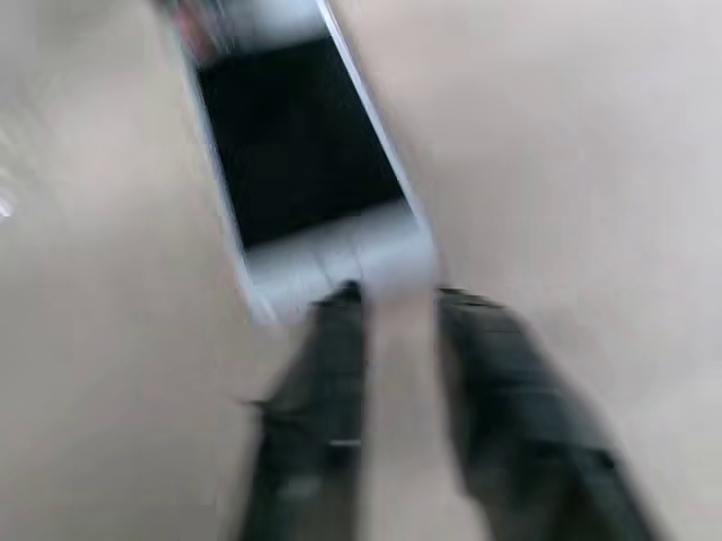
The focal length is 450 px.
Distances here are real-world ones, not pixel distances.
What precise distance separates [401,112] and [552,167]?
55mm

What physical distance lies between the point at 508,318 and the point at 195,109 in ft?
0.422

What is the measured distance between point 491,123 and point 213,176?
97mm

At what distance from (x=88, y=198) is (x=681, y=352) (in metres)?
0.195

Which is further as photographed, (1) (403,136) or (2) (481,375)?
(1) (403,136)

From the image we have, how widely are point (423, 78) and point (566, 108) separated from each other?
52 mm

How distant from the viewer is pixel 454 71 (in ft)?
0.531

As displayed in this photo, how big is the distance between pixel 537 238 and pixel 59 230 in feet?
0.515

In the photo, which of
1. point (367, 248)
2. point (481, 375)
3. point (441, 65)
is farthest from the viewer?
point (441, 65)

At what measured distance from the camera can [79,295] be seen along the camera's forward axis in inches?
5.52

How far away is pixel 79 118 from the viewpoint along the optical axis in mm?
157

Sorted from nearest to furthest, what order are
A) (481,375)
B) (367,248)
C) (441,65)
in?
(481,375)
(367,248)
(441,65)

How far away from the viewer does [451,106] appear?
0.157 m

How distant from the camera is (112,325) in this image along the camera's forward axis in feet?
0.448

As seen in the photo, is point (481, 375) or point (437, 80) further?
point (437, 80)

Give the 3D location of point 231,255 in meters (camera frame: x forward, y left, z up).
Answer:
(0.139, 0.038, 0.005)

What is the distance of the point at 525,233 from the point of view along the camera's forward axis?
0.143 metres

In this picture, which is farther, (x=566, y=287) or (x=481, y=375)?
(x=566, y=287)

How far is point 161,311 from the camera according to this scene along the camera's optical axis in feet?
0.448

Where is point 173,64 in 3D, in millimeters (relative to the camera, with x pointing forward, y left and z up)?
(160, 66, 75)

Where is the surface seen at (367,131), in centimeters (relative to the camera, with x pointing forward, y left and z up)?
(15.0, -0.4, 4.7)

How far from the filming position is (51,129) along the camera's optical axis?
0.156 metres

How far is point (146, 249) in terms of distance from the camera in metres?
0.143
